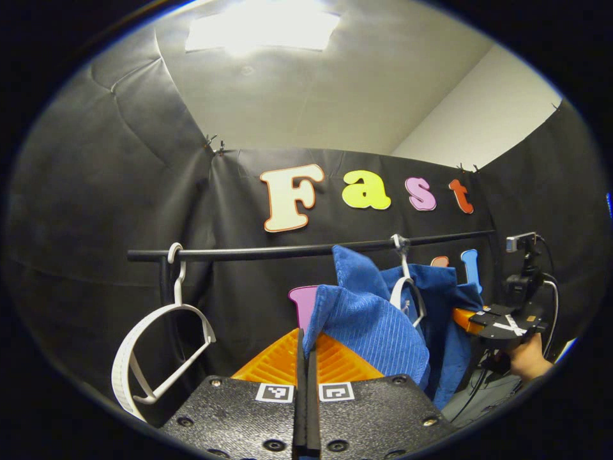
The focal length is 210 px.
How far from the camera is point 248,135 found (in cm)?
174.7

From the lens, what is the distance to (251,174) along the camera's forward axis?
834 millimetres

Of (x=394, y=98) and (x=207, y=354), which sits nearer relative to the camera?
(x=207, y=354)

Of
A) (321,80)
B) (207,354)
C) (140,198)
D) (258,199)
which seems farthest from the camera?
(321,80)

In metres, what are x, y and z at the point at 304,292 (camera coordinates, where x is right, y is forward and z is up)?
(-0.005, 0.671, -0.246)

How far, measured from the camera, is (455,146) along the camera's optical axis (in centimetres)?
140.2

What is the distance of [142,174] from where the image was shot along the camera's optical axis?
34.9 cm

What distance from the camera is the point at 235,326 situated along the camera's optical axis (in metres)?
0.582

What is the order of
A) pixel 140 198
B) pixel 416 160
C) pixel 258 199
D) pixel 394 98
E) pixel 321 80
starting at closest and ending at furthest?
1. pixel 140 198
2. pixel 258 199
3. pixel 416 160
4. pixel 321 80
5. pixel 394 98

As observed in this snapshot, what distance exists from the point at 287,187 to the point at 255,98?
125.0 cm

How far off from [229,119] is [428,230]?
6.043 ft

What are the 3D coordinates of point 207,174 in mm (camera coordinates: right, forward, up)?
(-423, 774, 274)

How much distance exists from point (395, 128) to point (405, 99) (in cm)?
44.3

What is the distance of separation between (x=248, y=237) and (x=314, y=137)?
1680mm

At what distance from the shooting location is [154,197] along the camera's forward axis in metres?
0.396

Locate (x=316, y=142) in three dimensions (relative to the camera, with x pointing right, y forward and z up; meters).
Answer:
(0.107, 2.010, 1.065)

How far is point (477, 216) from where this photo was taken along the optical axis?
0.911m

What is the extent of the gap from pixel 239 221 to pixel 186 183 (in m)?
0.261

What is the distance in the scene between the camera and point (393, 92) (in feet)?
4.522

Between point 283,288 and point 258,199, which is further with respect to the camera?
point 258,199

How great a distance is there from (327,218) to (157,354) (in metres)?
0.743

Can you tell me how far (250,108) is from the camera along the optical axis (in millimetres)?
1443

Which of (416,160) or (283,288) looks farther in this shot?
(416,160)
